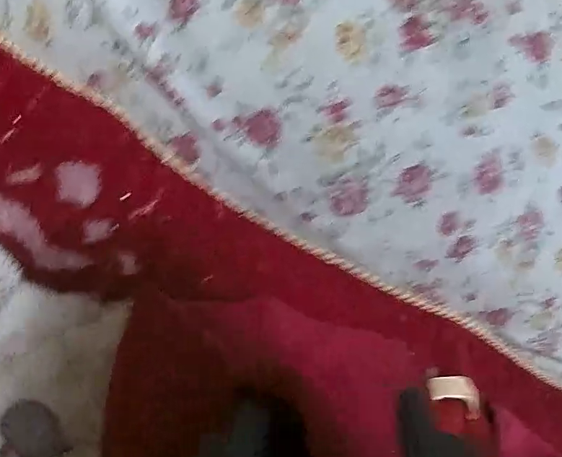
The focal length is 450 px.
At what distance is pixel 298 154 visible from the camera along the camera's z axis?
0.941 ft

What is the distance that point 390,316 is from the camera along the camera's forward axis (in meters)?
0.315

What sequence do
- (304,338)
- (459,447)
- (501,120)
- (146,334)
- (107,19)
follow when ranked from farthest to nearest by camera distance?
(501,120)
(107,19)
(304,338)
(146,334)
(459,447)

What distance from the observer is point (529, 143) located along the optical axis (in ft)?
0.972

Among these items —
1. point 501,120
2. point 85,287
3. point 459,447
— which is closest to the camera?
point 459,447

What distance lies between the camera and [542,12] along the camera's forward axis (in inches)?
10.25

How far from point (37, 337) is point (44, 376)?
1.7cm

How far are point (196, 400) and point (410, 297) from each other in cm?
24.3

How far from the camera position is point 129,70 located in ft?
0.853

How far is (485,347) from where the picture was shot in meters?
0.354

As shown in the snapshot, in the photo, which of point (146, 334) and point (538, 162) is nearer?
point (146, 334)

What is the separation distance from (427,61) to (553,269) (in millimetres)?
214

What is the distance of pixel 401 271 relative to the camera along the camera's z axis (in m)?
0.330

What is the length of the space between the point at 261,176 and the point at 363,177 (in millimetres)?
68

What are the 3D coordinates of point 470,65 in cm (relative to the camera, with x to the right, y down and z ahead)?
(12.5, -11.7, 27.3)

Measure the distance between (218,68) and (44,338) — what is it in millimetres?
183

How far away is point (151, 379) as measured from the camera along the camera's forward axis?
0.146 metres

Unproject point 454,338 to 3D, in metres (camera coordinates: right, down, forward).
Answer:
(0.143, 0.089, 0.338)

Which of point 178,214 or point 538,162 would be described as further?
point 538,162

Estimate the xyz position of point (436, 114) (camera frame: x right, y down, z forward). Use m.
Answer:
(0.102, -0.080, 0.282)

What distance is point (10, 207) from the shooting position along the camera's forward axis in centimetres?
17.6

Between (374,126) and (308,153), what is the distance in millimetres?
47

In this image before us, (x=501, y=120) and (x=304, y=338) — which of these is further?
(x=501, y=120)
